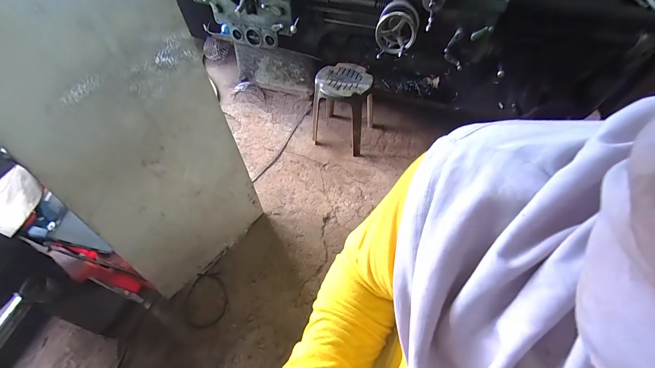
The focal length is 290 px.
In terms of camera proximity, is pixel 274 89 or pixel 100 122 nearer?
pixel 100 122

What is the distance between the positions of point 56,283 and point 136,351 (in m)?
0.419

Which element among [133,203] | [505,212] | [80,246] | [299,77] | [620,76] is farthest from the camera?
[299,77]

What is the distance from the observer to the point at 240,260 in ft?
4.933

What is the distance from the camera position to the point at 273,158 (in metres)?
1.845

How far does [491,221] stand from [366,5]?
1.767 m

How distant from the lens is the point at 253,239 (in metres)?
1.580

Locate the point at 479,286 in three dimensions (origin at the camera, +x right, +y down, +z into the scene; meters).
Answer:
(0.087, 0.059, 0.165)

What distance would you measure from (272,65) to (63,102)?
1.445 m

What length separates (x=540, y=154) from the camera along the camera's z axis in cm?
16.4

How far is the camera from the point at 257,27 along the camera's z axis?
68.11 inches

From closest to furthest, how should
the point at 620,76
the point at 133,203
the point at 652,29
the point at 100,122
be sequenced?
1. the point at 100,122
2. the point at 133,203
3. the point at 652,29
4. the point at 620,76

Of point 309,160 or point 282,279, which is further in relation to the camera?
point 309,160

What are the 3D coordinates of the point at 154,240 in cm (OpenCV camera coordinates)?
(-67.8, 22.1, 113.2)

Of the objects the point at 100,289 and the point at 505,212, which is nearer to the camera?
the point at 505,212

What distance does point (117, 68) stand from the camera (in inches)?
33.56

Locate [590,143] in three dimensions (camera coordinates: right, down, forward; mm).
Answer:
(129, -20, 142)

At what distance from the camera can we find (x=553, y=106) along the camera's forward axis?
63.48 inches

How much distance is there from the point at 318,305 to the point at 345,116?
187.4 cm

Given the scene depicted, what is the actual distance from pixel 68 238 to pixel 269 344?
0.870m

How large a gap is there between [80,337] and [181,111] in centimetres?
109.6

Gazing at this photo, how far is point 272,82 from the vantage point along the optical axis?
7.126 feet

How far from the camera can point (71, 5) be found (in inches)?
28.80
